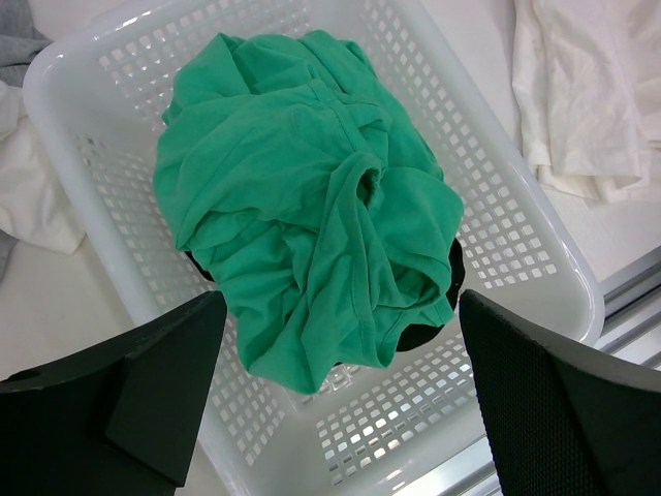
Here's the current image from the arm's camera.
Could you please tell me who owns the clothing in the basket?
Sorry, the photo can't show that.

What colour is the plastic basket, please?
It is white.

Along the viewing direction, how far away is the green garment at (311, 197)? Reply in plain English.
It's roughly 22.9 centimetres from the lens.

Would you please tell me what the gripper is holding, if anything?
It doesn't appear to be holding anything.

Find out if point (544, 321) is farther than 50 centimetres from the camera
No

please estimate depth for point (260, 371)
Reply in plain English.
26.2 centimetres or so.

